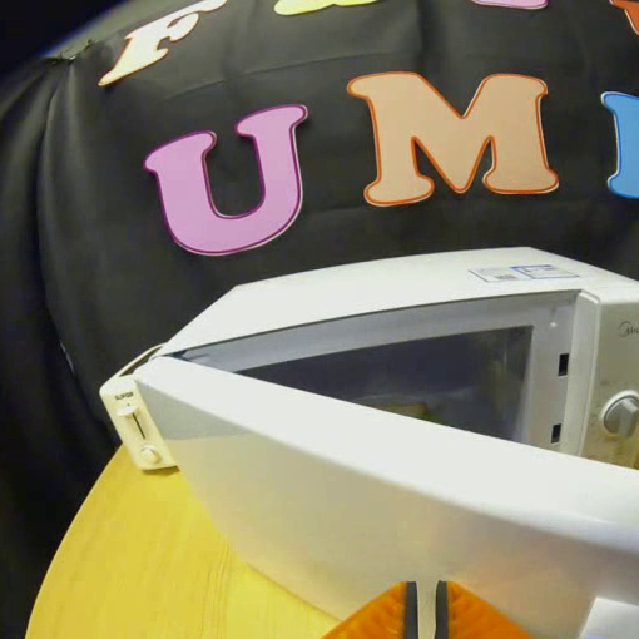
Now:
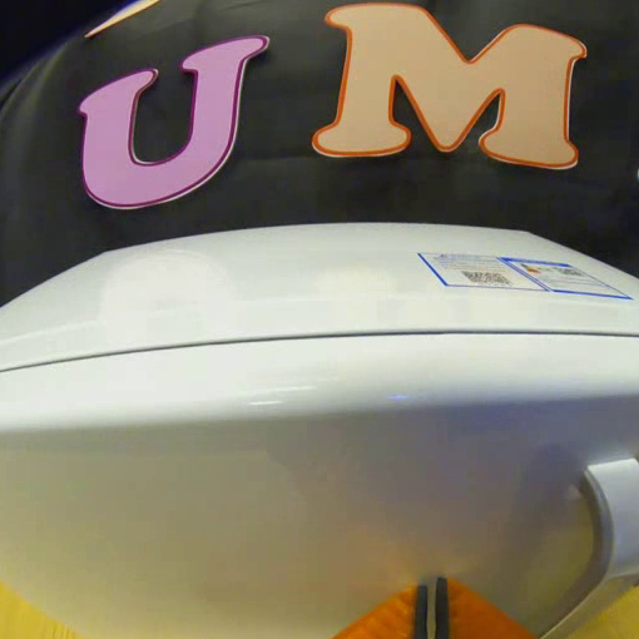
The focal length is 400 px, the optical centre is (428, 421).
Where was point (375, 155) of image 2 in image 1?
[411, 202]
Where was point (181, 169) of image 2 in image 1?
[261, 221]
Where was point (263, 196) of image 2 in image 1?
[333, 239]
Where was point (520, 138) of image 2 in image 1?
[512, 173]
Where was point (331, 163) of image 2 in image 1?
[380, 210]
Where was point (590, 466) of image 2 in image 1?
[565, 341]
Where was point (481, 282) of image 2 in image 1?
[500, 280]
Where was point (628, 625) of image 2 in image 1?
out of view
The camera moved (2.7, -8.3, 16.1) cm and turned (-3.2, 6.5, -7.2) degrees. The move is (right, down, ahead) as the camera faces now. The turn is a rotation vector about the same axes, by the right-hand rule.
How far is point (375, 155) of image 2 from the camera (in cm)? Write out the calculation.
Same point in image 1: (411, 202)
Lens distortion: too large to triangulate
Estimated depth ~ 38.9 cm
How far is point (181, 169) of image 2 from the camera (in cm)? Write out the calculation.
Same point in image 1: (261, 221)
Lens distortion: too large to triangulate
Estimated depth ~ 33.8 cm
